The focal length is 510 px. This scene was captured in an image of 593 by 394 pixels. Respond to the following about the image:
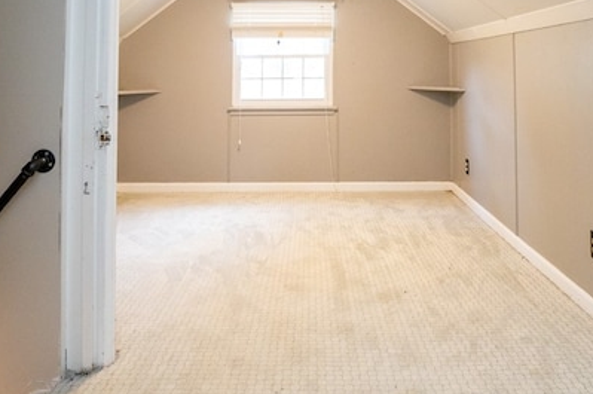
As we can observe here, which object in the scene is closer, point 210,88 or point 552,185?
point 552,185

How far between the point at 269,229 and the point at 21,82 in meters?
2.16

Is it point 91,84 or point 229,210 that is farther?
point 229,210

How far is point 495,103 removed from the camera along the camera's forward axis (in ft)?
11.4

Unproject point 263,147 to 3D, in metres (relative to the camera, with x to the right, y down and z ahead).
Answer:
(-0.31, -0.48, 5.01)

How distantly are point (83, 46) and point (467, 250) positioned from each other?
2341mm

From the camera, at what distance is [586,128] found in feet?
7.09

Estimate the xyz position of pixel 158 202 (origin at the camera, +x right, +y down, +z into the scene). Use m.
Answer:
(-1.20, 0.05, 4.64)

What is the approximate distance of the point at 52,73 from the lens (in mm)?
1693

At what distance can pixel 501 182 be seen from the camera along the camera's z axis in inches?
133

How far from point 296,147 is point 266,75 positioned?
30.2 inches

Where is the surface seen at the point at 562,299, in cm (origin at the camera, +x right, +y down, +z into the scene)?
(123, 47, 228)

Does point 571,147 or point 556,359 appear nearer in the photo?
point 556,359

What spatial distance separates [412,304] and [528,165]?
121 centimetres

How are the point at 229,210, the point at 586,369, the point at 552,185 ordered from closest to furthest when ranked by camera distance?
the point at 586,369
the point at 552,185
the point at 229,210

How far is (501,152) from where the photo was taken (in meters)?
3.38

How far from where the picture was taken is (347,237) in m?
3.43

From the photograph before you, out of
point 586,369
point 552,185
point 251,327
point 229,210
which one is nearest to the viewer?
point 586,369

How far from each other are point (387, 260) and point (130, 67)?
3.35m

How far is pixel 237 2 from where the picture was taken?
15.7 feet

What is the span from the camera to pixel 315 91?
5.00m

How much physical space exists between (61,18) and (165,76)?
338cm

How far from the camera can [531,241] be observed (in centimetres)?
283
